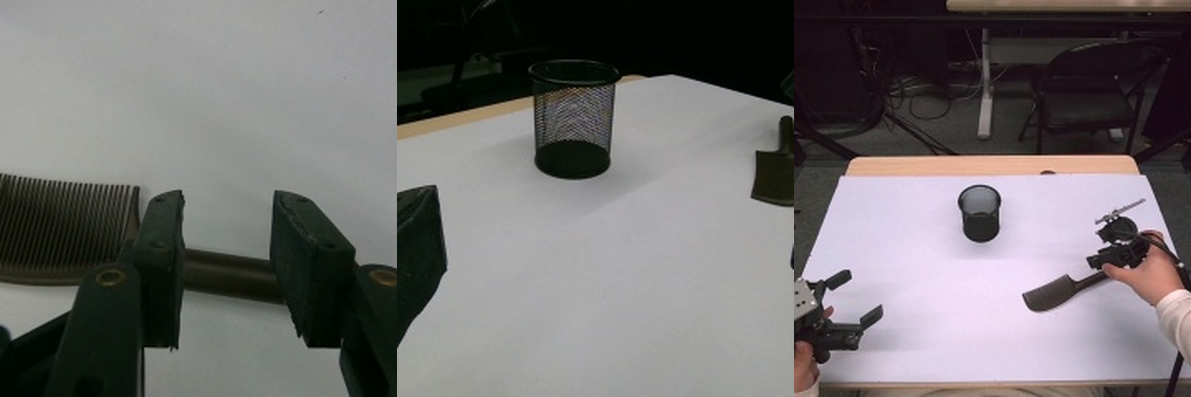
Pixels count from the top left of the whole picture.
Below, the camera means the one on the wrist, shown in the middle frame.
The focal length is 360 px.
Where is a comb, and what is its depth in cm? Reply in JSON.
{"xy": [781, 169], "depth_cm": 39.4}
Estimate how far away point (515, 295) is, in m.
0.238
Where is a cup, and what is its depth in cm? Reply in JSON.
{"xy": [573, 118], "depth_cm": 33.2}
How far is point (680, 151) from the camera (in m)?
0.437
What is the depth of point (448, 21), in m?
1.676
